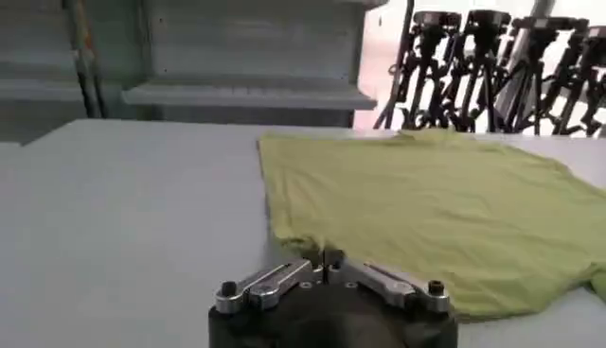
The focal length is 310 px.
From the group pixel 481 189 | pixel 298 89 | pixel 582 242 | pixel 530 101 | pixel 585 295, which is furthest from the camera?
pixel 530 101

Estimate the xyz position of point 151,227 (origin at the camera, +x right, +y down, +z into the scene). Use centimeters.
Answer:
(-15.6, 5.1, 31.8)

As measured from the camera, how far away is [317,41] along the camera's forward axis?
138.1 centimetres

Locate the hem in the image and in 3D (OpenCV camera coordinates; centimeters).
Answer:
(301,249), at (-0.2, 6.8, 29.8)

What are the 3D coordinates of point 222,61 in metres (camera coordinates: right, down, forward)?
(-0.359, -0.508, 1.365)

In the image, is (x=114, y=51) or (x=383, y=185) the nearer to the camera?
(x=383, y=185)

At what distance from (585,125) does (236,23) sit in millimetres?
1635

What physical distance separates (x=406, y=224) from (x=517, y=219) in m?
0.148

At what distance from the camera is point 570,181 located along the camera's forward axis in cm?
49.6

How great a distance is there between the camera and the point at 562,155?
0.610m

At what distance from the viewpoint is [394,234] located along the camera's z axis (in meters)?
0.335

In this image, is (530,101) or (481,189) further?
(530,101)

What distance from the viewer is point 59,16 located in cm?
120.8

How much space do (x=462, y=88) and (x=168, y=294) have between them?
1523 millimetres

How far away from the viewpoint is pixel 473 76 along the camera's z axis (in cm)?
138.6

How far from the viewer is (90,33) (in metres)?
0.885

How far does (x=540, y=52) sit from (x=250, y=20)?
127.6 cm

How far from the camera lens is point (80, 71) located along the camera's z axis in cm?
90.5
